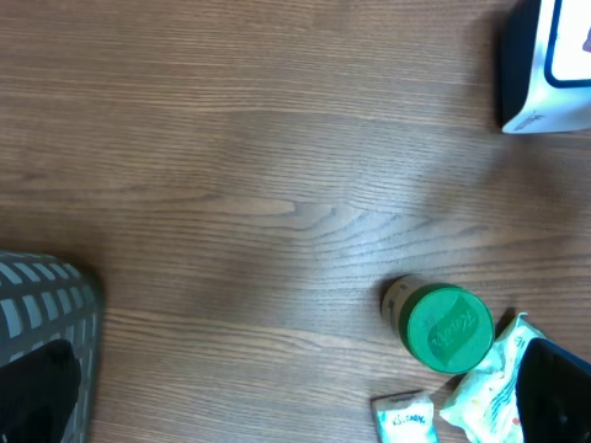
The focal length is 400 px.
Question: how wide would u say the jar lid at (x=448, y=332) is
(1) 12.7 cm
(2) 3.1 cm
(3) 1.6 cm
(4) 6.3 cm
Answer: (4)

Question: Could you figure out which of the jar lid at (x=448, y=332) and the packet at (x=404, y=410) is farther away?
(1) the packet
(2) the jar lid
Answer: (1)

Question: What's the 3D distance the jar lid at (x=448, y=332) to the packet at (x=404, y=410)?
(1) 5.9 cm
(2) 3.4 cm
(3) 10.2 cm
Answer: (3)

